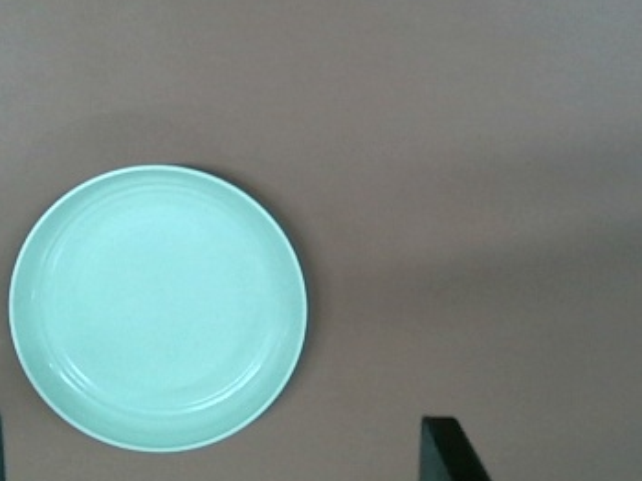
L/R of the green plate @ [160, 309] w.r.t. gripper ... Left
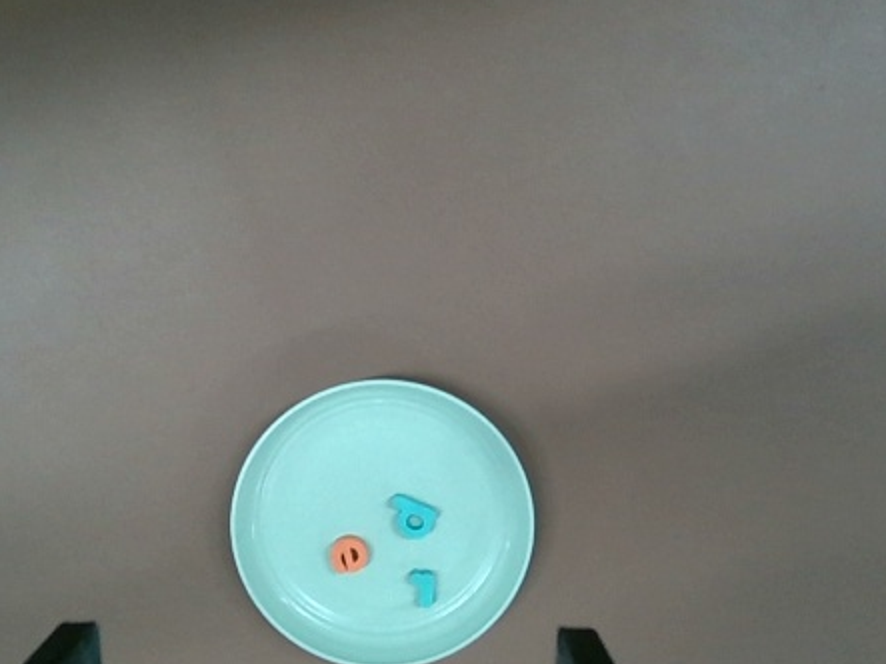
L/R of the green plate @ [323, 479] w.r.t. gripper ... Left
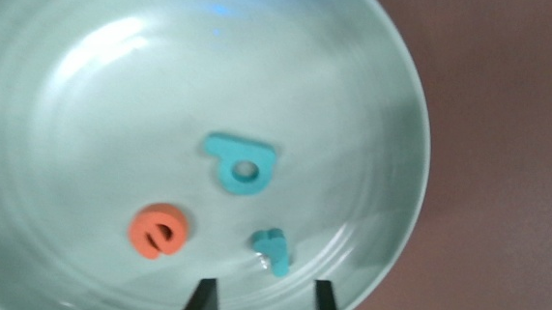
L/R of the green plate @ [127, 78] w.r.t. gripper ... Left
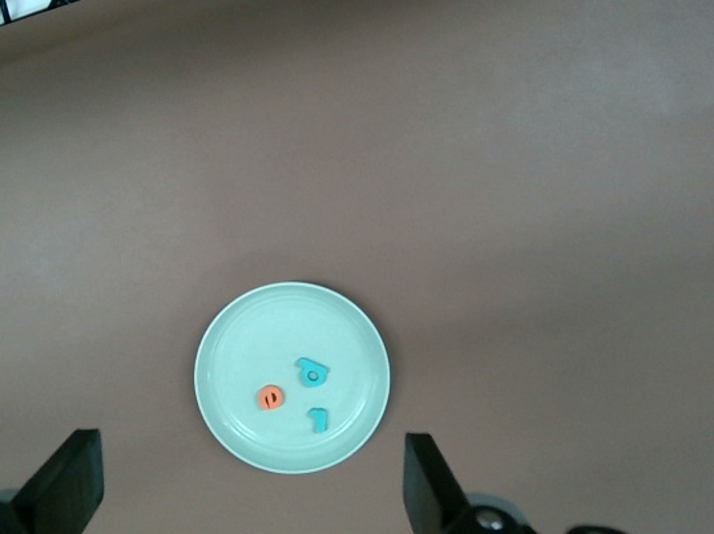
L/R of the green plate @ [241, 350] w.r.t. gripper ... Left
